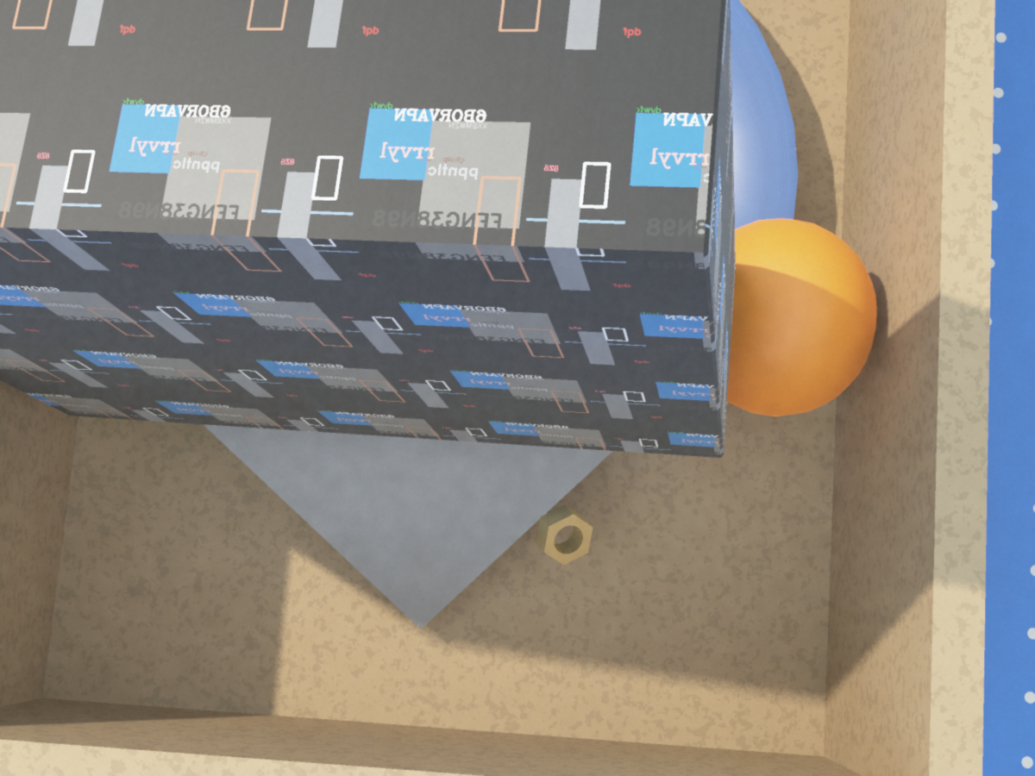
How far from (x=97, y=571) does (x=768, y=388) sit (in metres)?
0.24

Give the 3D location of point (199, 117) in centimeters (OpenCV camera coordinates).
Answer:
(-6.2, -5.3, 25.7)

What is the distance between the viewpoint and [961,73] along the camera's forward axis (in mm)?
374

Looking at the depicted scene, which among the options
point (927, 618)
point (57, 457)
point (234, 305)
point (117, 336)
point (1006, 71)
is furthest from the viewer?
point (1006, 71)

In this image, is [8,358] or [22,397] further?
[22,397]

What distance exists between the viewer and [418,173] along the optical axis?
246 millimetres

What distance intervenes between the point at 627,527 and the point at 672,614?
0.03 metres

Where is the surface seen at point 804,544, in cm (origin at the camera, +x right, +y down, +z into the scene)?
(10.2, 5.6, 46.9)

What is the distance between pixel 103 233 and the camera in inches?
10.06

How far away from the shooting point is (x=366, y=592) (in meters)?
0.47

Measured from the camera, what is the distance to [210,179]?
25.3cm

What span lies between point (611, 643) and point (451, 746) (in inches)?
3.21

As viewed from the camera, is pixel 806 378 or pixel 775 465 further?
pixel 775 465

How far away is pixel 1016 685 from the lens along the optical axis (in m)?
0.47

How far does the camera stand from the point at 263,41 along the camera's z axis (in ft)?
0.85

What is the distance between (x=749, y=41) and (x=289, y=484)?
8.92 inches

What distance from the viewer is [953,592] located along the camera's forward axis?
0.35 meters
